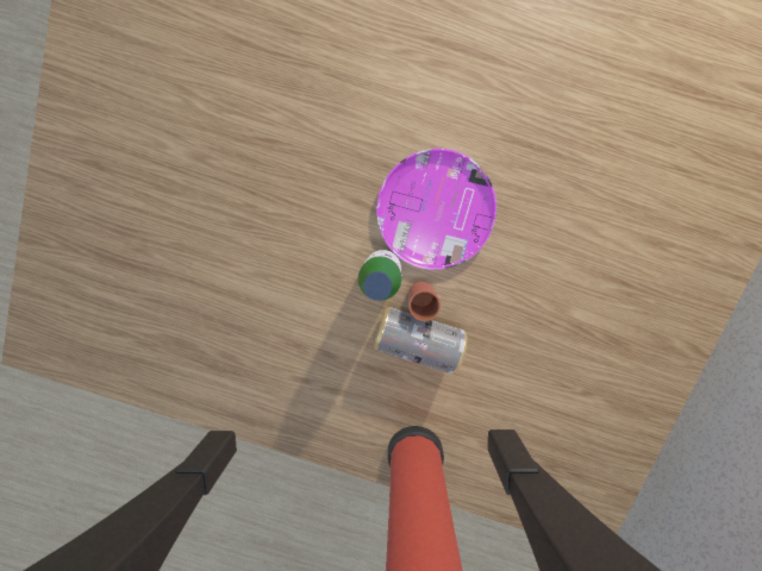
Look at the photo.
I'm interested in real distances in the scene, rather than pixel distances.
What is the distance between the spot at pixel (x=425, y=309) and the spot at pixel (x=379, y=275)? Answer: 16.7 cm
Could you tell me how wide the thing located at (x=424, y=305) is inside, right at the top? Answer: 3.7 cm
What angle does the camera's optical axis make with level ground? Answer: 79°
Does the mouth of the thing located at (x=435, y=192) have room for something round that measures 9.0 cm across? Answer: yes
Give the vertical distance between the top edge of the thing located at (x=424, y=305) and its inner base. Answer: 6.9 cm
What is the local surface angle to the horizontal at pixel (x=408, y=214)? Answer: 0°
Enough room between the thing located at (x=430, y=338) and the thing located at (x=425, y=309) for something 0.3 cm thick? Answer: yes
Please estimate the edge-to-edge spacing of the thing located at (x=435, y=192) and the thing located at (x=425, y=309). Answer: 2.1 cm
